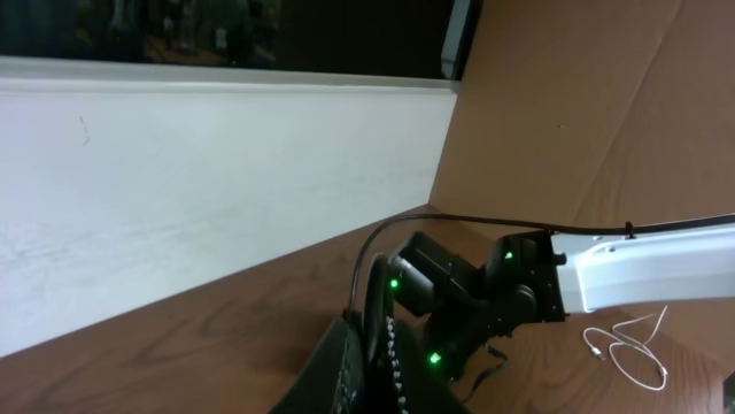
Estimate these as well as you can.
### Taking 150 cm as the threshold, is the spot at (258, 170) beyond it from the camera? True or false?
False

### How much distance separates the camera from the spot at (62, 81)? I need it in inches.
Approx. 16.6 in

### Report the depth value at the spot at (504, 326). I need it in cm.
Approx. 32.0 cm

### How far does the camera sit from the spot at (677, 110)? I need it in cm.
Approx. 76.4 cm

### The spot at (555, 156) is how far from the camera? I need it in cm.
Approx. 93.9 cm

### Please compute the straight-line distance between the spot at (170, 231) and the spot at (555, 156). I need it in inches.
Approx. 34.5 in

